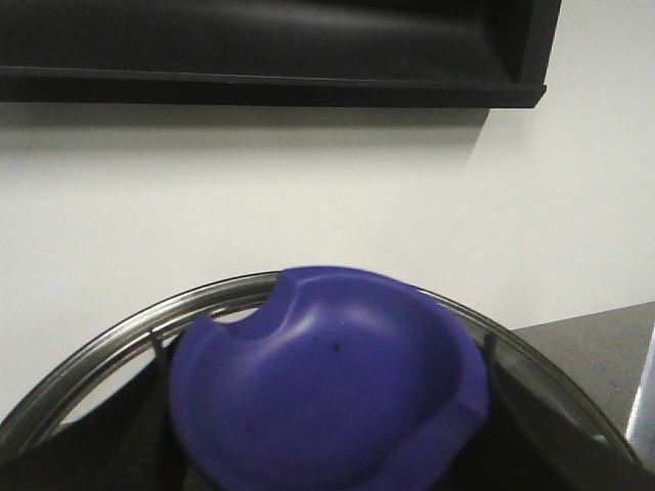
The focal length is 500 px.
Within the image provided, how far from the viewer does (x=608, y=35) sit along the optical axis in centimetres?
59.9

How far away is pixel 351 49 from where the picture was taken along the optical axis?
43.2 cm

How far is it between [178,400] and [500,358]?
0.061 meters

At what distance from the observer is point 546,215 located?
64.7 centimetres

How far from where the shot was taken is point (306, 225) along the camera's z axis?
20.57 inches

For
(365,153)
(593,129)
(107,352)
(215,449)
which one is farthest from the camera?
(593,129)

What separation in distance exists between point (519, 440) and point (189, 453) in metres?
0.056

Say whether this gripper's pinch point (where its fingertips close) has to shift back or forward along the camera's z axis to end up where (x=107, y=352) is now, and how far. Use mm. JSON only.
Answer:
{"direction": "forward", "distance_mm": 36}

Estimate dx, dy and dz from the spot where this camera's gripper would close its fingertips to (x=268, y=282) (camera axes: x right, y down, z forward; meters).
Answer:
(-0.020, -0.013, 0.055)

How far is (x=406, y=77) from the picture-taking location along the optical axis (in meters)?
0.447

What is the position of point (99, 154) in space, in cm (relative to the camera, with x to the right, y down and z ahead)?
(-19.2, -5.9, 42.8)

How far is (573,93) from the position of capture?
0.605 meters

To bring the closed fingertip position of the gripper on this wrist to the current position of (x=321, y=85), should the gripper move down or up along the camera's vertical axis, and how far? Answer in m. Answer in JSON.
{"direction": "up", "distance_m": 0.145}

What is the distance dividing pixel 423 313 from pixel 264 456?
0.042 metres

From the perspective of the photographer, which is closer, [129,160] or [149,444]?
[149,444]

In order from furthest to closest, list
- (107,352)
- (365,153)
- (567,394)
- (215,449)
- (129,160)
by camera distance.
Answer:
(365,153), (129,160), (567,394), (107,352), (215,449)

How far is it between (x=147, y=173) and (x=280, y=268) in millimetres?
163

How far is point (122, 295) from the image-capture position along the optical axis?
470 millimetres

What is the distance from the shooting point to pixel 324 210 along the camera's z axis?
525 mm

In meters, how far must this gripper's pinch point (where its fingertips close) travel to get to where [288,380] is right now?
0.019

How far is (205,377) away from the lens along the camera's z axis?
9.3 cm

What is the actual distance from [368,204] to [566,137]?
27.4 centimetres

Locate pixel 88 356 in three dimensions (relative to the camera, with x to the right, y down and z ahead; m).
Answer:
(-0.070, 0.039, 0.150)

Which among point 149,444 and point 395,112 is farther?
point 395,112

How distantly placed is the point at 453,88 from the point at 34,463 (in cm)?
45.5

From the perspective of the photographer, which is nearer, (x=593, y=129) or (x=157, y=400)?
(x=157, y=400)

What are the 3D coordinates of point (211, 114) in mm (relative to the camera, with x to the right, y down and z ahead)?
(-105, -100, 456)
